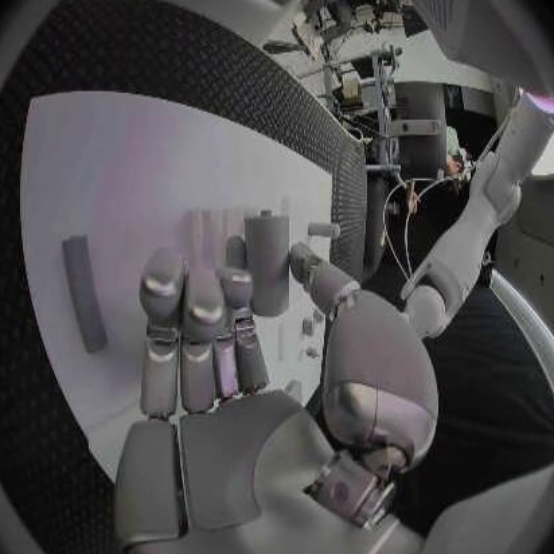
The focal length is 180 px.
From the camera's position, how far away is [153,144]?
9.1cm

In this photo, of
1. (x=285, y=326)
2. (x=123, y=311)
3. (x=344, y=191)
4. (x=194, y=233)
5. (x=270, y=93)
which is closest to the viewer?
(x=123, y=311)

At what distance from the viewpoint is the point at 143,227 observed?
9.5 centimetres

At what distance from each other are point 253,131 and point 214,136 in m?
0.048

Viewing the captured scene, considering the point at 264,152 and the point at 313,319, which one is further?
the point at 313,319

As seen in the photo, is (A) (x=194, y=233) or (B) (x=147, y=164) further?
(A) (x=194, y=233)

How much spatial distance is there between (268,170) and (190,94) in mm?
98

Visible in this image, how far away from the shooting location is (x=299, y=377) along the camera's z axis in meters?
0.301

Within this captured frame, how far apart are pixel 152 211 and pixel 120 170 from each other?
3.1cm

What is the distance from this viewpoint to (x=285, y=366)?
258 millimetres

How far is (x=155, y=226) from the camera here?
10.1 cm

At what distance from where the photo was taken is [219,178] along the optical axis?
0.444ft

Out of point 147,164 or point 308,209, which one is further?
point 308,209

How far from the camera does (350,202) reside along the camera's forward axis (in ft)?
1.418

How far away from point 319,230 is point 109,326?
237mm

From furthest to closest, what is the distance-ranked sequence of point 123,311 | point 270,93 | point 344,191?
point 344,191 → point 270,93 → point 123,311

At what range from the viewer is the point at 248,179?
0.524 ft

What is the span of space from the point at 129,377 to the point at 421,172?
1319 millimetres

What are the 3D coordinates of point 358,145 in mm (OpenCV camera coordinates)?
(248, -320, 466)

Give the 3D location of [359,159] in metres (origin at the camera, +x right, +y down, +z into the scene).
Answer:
(0.258, -0.295, 0.487)

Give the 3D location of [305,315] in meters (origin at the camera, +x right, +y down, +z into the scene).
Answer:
(0.046, 0.049, 0.282)

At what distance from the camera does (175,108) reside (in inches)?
3.79

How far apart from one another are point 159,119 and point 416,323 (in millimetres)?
426
